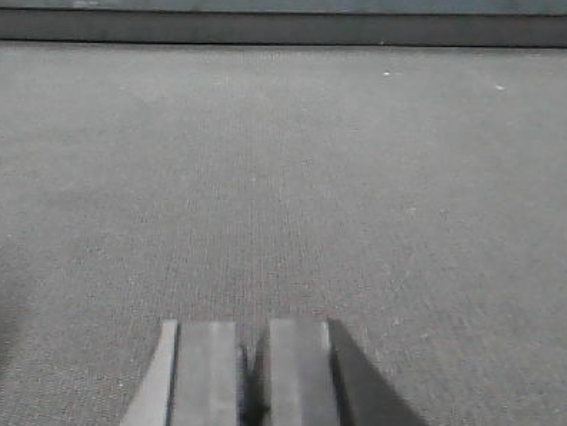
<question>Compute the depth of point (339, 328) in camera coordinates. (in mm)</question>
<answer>110 millimetres</answer>
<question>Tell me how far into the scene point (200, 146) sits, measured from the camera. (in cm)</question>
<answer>61.9 centimetres</answer>
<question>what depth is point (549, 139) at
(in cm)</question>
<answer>65.2 centimetres</answer>
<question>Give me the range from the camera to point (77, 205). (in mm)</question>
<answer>507 millimetres</answer>
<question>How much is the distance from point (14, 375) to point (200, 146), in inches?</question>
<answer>12.5 inches</answer>
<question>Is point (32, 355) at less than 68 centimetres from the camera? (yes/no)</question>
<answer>yes</answer>
